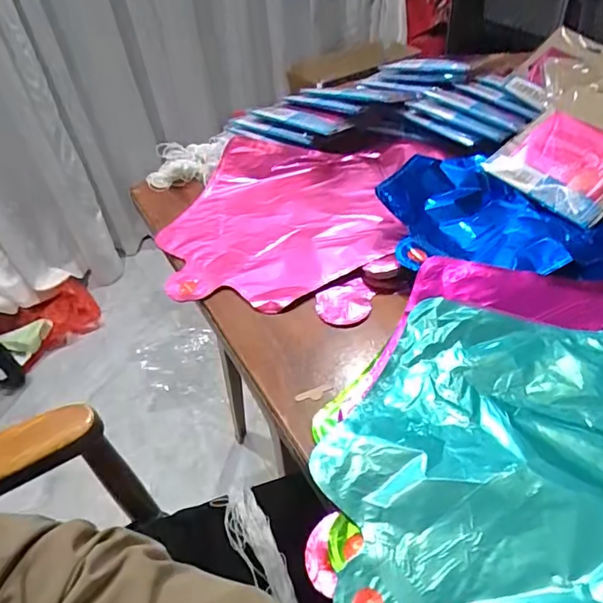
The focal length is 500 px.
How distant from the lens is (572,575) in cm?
23.8

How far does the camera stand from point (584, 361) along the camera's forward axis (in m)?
0.331

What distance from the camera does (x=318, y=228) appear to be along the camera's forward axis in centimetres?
46.1

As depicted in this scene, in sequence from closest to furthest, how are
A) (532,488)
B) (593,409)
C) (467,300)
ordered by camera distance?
(532,488) → (593,409) → (467,300)

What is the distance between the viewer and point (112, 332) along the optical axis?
1.569 m

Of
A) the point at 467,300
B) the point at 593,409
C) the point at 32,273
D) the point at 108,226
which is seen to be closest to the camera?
the point at 593,409

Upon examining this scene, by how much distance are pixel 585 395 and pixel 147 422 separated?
3.832 feet

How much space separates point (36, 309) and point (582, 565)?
1.609 metres

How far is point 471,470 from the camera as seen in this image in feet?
0.935

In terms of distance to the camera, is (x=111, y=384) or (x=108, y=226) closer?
(x=111, y=384)

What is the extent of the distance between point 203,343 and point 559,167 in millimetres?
1115

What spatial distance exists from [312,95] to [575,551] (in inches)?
20.80

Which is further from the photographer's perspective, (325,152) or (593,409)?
(325,152)

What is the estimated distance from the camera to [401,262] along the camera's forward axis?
16.02 inches

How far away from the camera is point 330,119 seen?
0.560 metres

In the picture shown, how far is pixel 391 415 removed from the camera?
0.315 meters

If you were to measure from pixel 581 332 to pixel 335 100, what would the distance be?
382mm

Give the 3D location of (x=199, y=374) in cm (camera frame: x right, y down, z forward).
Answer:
(-27.0, 19.4, 134.7)

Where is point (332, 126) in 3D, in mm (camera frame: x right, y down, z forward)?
(35, -196, 554)

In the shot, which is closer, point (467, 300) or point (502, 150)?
point (467, 300)

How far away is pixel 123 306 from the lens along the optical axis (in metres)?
1.615

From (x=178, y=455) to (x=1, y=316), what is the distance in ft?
2.245

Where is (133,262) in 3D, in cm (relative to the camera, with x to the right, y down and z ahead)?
(-57.7, -13.6, 175.2)
